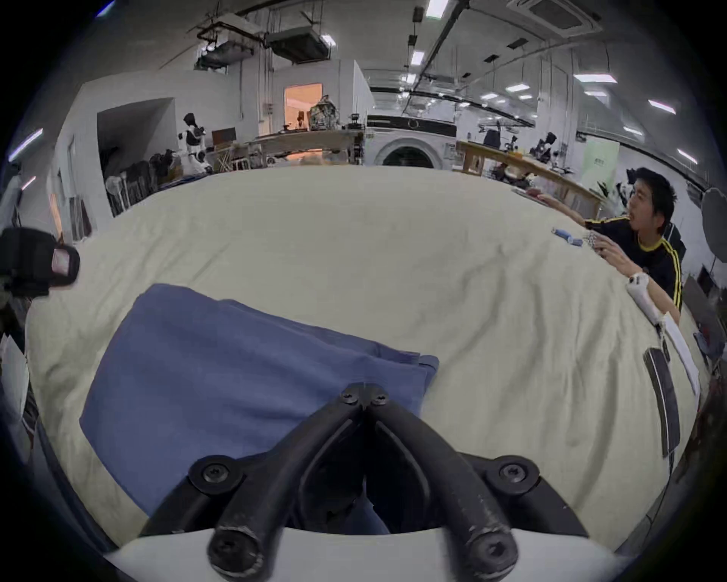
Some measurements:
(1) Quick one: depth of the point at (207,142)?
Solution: 337.2 cm
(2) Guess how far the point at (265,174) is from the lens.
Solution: 67.7 cm
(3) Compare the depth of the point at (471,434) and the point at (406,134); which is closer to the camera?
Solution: The point at (471,434)
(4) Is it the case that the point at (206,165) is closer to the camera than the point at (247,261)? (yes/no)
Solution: No
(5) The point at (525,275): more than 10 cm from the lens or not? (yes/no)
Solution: Yes
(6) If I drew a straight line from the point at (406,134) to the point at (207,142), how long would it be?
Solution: 520.1 cm
